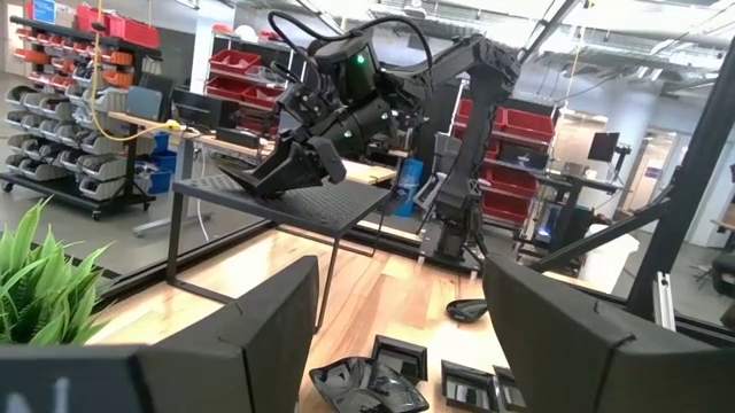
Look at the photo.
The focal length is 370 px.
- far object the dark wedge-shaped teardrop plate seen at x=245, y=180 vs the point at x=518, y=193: the point at x=518, y=193
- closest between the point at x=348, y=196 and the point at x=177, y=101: the point at x=348, y=196
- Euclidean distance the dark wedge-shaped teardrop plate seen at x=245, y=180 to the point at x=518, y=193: 4.03 m
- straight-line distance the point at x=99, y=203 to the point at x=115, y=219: 0.15 m
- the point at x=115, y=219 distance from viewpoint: 2.68 m
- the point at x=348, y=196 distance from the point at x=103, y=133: 2.56 m
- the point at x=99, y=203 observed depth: 2.64 m
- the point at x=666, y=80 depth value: 3.93 m
